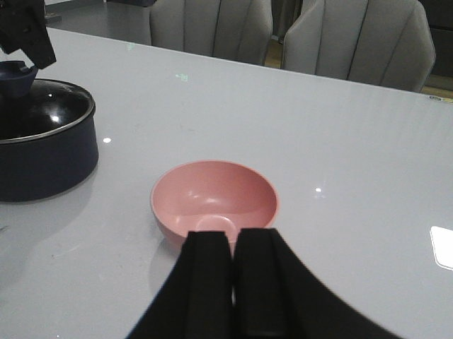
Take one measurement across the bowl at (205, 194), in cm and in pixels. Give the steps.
Actual size ≈ 13.0 cm
Edges: (151, 204), (278, 204)
Size in the image = 278 - 151 = 127 px
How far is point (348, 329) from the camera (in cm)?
6.4
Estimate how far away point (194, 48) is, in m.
1.401
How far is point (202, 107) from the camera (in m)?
0.671
